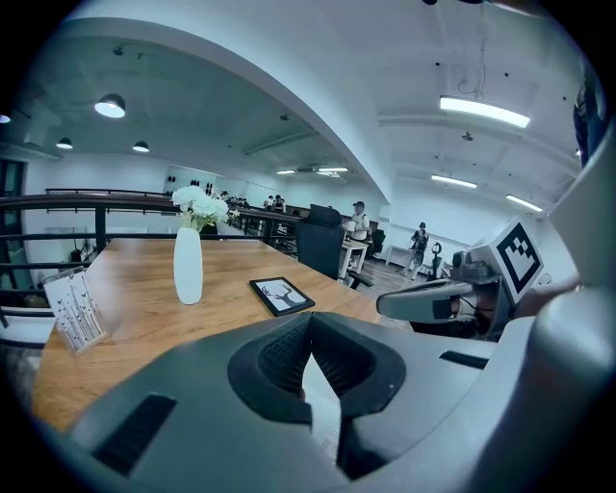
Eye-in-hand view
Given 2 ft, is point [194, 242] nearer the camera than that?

yes

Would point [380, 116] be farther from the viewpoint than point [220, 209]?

yes

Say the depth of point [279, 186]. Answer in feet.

I'd say 19.4 ft.

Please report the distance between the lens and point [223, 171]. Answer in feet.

16.0 ft or so.

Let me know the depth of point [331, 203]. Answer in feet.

Estimated at 18.7 ft.

